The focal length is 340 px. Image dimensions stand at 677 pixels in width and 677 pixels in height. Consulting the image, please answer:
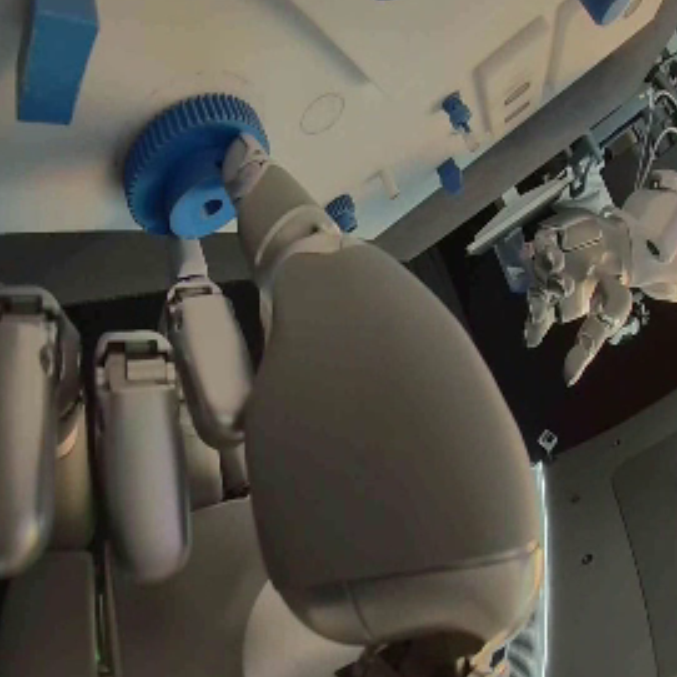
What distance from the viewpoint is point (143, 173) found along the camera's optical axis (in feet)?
0.302

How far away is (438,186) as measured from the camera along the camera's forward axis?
345 mm

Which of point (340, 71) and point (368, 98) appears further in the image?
point (368, 98)

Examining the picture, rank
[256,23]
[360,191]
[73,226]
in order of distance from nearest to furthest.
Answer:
[256,23] → [73,226] → [360,191]

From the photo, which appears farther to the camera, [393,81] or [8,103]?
[393,81]

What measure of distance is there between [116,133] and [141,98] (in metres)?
0.014

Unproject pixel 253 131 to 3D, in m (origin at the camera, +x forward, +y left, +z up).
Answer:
(0.106, 0.028, 0.058)

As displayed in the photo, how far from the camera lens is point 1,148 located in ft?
0.186

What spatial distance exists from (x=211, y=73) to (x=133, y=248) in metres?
0.097

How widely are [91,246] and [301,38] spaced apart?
11.7cm

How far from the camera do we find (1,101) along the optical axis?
47 mm

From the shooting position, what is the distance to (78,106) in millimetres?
66

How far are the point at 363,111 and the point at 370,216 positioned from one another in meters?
0.160

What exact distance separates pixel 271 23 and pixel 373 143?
11.6cm

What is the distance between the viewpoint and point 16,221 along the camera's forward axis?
0.081 metres

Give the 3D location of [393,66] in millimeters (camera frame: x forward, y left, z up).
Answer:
(115, -25, 84)

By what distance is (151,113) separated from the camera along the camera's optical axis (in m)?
0.086

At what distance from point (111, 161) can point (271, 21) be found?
0.219 feet

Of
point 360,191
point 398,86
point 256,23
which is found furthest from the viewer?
point 360,191

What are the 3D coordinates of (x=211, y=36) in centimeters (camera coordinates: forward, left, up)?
(7.6, 3.4, 7.0)

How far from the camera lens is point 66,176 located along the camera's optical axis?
8.3cm

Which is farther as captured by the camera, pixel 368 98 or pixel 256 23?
pixel 368 98

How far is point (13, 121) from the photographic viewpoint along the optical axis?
0.054 meters
